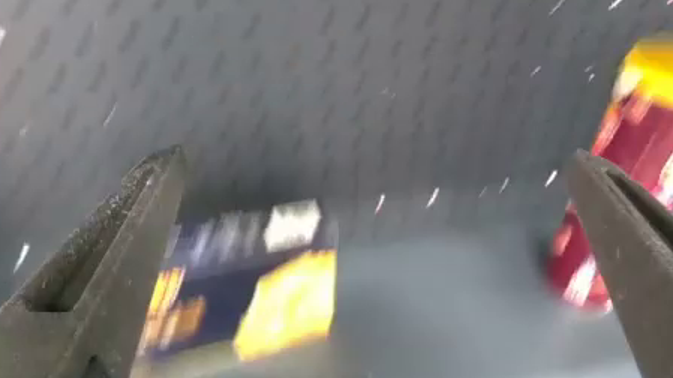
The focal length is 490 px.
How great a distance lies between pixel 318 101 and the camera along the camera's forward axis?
358mm

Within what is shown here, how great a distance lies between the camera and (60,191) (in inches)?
14.38

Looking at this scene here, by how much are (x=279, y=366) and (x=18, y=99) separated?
251 millimetres

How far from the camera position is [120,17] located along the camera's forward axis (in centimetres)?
30.0

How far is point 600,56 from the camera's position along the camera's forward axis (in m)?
0.37

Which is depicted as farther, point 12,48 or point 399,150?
point 399,150

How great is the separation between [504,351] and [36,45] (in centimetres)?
38.0

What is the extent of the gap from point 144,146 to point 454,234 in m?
0.28

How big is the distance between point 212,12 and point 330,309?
0.23m

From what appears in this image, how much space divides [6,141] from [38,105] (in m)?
0.04

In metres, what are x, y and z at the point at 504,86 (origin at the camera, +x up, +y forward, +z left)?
(0.078, 0.374, -0.128)

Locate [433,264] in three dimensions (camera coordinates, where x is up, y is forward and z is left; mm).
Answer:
(-66, 426, -85)

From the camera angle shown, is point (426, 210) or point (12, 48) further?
point (426, 210)

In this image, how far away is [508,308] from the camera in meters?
0.39

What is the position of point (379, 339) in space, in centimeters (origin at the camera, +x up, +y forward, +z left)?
(-11.3, 36.5, -3.3)

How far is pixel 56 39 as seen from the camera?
30.1 centimetres

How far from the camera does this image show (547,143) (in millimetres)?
421

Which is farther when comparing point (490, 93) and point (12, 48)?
point (490, 93)

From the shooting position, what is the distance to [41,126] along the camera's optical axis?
1.095ft

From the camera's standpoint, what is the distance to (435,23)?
1.094ft

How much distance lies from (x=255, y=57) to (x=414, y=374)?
0.807 feet
